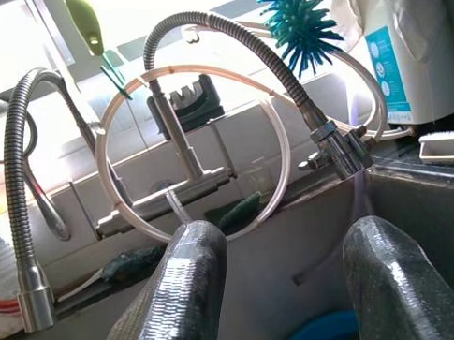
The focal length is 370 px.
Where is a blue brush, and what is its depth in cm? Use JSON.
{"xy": [299, 26], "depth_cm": 32.8}
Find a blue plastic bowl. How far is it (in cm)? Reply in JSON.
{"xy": [334, 327], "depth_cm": 50.8}
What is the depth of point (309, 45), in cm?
33.0
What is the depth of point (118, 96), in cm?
43.4
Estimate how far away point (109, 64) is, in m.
0.415
